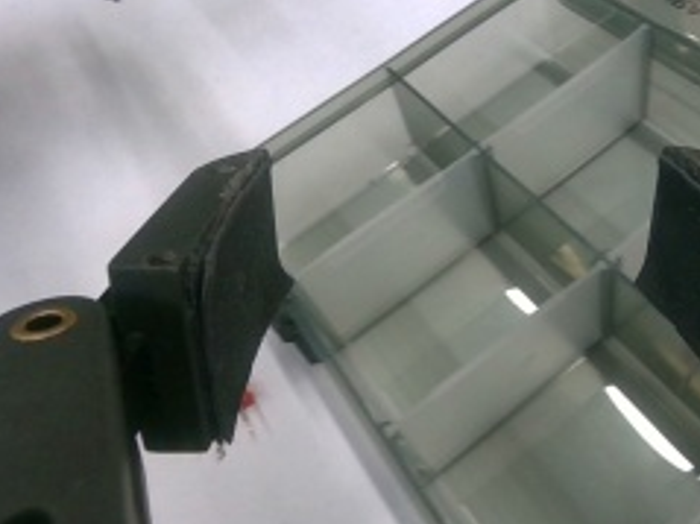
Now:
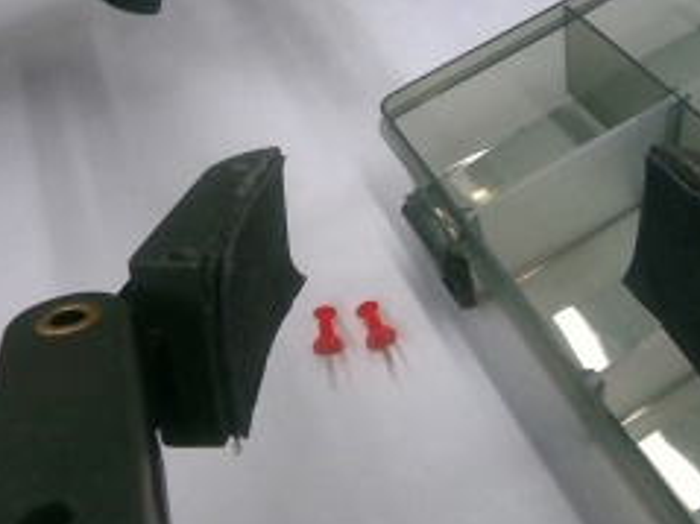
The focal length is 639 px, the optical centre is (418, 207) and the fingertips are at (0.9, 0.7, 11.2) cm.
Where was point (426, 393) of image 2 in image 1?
[281, 453]
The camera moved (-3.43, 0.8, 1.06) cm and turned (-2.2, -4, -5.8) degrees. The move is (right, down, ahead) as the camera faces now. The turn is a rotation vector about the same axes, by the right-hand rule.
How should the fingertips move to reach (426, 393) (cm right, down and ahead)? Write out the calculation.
Match in image 1: (281, 453)
Lens distortion: small
Without the rotation = (281, 453) rotated by (2.2, 4, 5.8) degrees = (306, 410)
Parallax in x = 306 - 426 = -120 px
Pixels from centre = 306 - 418 = -112 px
Depth = (focal length · move right - pixels from centre · move ahead) / parallax = (639 · (-3.43) - (-112) · 1.06) / (-120) = (-2191.77 - (-118.72)) / (-120) = -2073.05 / (-120) = 17.3 cm
Right of the camera = (x - centre x) · depth / focal length = (426 - 418) · 17.3 / 639 = 0.2 cm
Down from the camera = (y - centre y) · depth / focal length = (393 - 207) · 17.3 / 639 = 5.0 cm
From the fingertips = (right, down, depth) - fingertips = (0.2, 5.0, 17.3) - (0.9, 0.7, 11.2) = (-0.7, 4.3, 6.1) cm
Would the fingertips close on that exact spot? no
